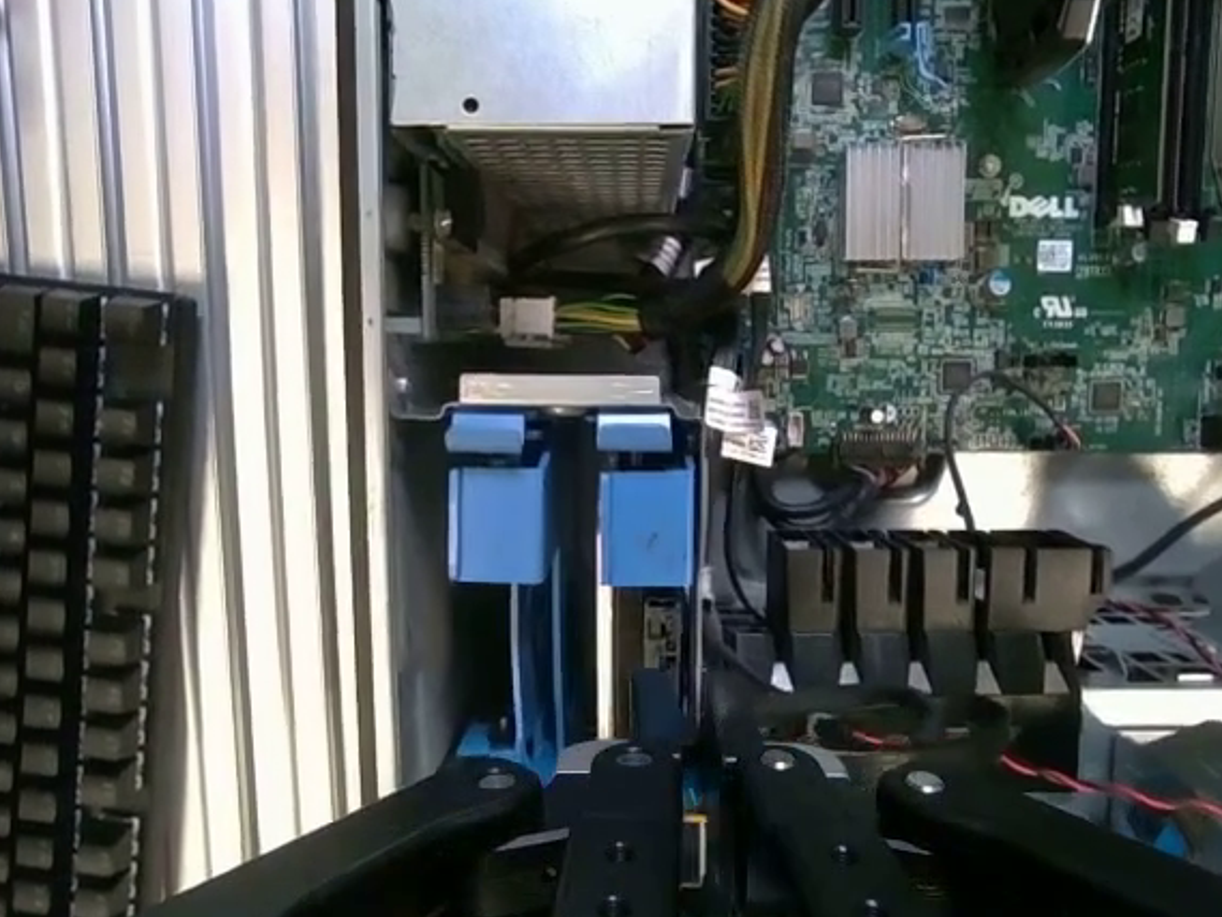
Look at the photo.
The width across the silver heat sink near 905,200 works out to 4.3 centimetres.
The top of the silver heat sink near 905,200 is 2.5 centimetres above the tabletop.
